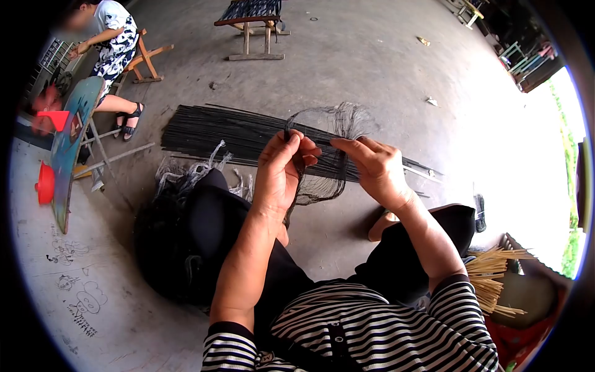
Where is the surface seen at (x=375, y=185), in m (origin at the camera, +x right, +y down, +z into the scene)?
(0.103, -0.001, 0.246)

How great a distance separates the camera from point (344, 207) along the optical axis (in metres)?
0.751

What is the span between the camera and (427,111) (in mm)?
817

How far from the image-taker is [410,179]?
771mm

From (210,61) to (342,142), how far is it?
40.59 inches

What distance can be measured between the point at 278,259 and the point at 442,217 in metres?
0.373

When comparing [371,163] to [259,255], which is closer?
[371,163]

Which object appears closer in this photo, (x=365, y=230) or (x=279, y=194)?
(x=279, y=194)

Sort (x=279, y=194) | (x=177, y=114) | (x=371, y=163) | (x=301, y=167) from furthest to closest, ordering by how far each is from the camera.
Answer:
(x=177, y=114)
(x=301, y=167)
(x=279, y=194)
(x=371, y=163)

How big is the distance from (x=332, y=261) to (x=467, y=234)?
1.726 ft

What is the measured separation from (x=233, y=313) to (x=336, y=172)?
287mm

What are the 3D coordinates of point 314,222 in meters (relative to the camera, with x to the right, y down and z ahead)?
(0.060, 0.140, 0.726)

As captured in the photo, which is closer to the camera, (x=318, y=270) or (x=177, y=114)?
(x=318, y=270)

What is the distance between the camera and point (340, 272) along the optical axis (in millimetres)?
705

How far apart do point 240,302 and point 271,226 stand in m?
0.146

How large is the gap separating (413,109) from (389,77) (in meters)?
0.223

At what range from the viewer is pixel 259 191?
0.270 metres

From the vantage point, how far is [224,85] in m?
0.808

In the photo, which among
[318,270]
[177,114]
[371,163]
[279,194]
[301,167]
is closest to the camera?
[371,163]

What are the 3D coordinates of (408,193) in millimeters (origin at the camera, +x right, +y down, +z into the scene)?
(165, 12, 255)

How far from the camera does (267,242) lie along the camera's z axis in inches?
11.39

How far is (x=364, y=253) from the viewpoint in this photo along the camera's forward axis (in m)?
0.727

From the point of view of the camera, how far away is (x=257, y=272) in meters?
0.289
